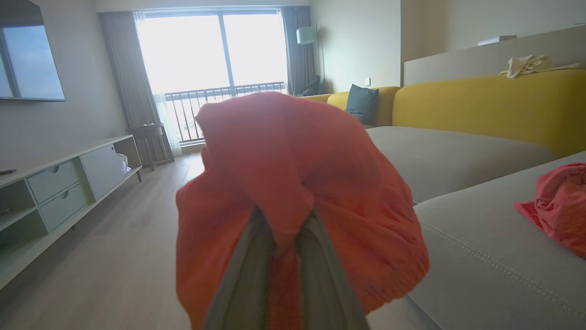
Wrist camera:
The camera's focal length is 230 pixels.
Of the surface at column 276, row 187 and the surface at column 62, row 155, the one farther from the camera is the surface at column 62, row 155.
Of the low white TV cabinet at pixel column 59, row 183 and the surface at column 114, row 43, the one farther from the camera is the surface at column 114, row 43.
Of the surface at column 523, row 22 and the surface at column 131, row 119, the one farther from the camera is the surface at column 131, row 119.
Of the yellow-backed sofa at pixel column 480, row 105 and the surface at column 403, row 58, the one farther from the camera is the surface at column 403, row 58.
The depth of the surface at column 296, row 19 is 10.4 feet.
